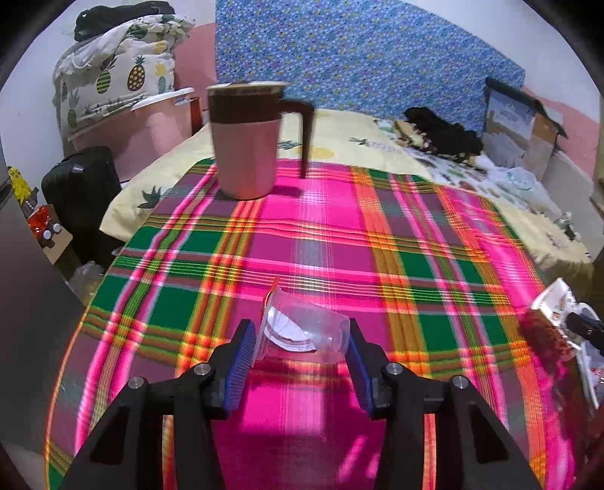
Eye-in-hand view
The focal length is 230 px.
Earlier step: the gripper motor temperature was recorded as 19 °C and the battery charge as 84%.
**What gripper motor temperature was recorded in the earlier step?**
The recorded gripper motor temperature was 19 °C.

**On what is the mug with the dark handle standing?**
The mug is standing on a table covered with a multicoloured checked cloth.

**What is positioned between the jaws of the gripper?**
A clear plastic cup lying on its side.

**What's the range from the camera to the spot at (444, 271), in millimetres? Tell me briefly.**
I'd estimate 205 millimetres.

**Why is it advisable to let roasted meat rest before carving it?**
Resting allows the meat to retain more of its juices when it is carved.

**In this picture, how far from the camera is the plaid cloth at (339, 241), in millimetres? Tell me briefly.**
About 221 millimetres from the camera.

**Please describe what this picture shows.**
A black gripper reaches towards a clear plastic cup on a table with a bright checked covering, with a pink and brown mug behind it and a bed with assorted belongings in the background.

